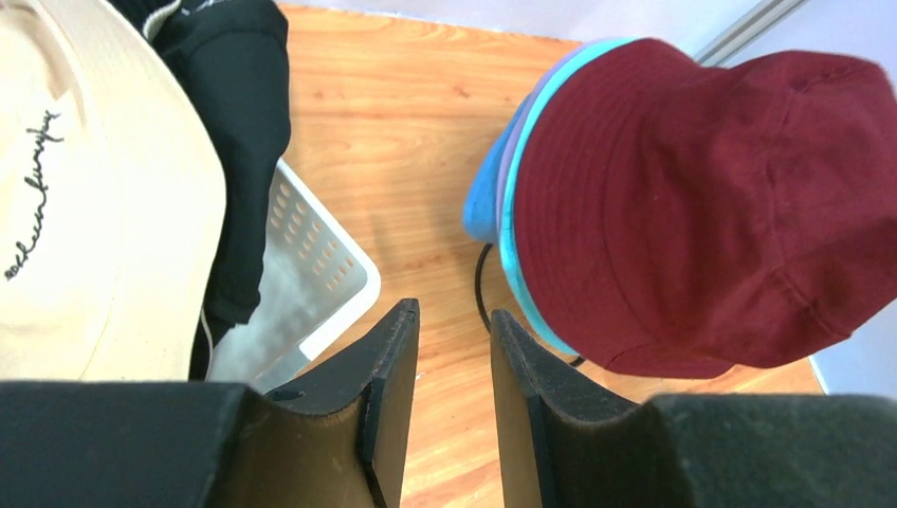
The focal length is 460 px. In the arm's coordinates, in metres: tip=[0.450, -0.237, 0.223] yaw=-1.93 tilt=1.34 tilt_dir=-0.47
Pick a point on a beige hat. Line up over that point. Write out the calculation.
Beige hat: at (113, 177)
Spot straight below the gripper: (334, 399)
Error right in the picture: about -0.139 m
Error up in the picture: about 0.083 m
Picture right, in the arm's axes = (cos(yaw), sin(yaw)) = (cos(-1.93), sin(-1.93)) = (-0.352, -0.936)
Picture up, in the arm's axes = (-sin(yaw), cos(yaw)) = (0.936, -0.352)
Move = error right * picture right + error up * picture up = -0.139 * (-0.352, -0.936) + 0.083 * (0.936, -0.352) = (0.127, 0.101) m
Target = tip + move = (0.450, -0.237) + (0.127, 0.101) = (0.577, -0.136) m
Distance to move = sqrt(0.127^2 + 0.101^2) = 0.162 m
Already lined up (within 0.02 m)? 0.162 >= 0.02, so no
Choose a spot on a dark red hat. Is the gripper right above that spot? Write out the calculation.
Dark red hat: at (705, 195)
Spot straight below the gripper: (334, 399)
Error right in the picture: about 0.112 m
Error up in the picture: about 0.067 m
Picture right, in the arm's axes = (cos(yaw), sin(yaw)) = (cos(-1.93), sin(-1.93)) = (-0.352, -0.936)
Picture up, in the arm's axes = (-sin(yaw), cos(yaw)) = (0.936, -0.352)
Move = error right * picture right + error up * picture up = 0.112 * (-0.352, -0.936) + 0.067 * (0.936, -0.352) = (0.023, -0.128) m
Target = tip + move = (0.450, -0.237) + (0.023, -0.128) = (0.473, -0.365) m
Distance to move = sqrt(0.023^2 + (-0.128)^2) = 0.130 m
Lined up (within 0.02 m)? 0.130 >= 0.02, so no
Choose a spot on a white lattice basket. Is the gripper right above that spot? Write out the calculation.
White lattice basket: at (318, 288)
Spot straight below the gripper: (334, 399)
Error right in the picture: about -0.023 m
Error up in the picture: about 0.076 m
Picture right, in the arm's axes = (cos(yaw), sin(yaw)) = (cos(-1.93), sin(-1.93)) = (-0.352, -0.936)
Picture up, in the arm's axes = (-sin(yaw), cos(yaw)) = (0.936, -0.352)
Move = error right * picture right + error up * picture up = -0.023 * (-0.352, -0.936) + 0.076 * (0.936, -0.352) = (0.079, -0.005) m
Target = tip + move = (0.450, -0.237) + (0.079, -0.005) = (0.529, -0.242) m
Distance to move = sqrt(0.079^2 + (-0.005)^2) = 0.079 m
Lined up (within 0.02 m)? 0.079 >= 0.02, so no
